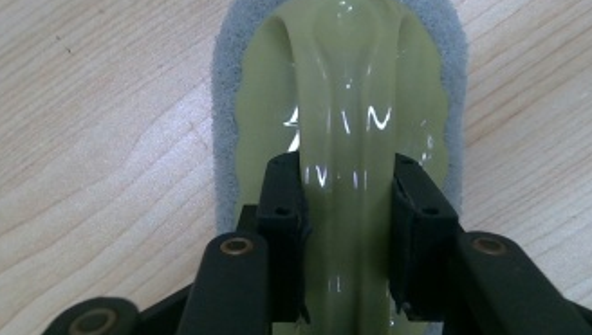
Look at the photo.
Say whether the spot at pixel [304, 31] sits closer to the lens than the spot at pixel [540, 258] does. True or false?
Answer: true
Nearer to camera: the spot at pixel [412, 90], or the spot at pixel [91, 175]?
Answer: the spot at pixel [412, 90]
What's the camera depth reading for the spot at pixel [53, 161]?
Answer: 150 millimetres
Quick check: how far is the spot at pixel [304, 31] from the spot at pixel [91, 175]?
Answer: 107 millimetres
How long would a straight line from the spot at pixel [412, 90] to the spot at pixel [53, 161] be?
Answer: 134 millimetres
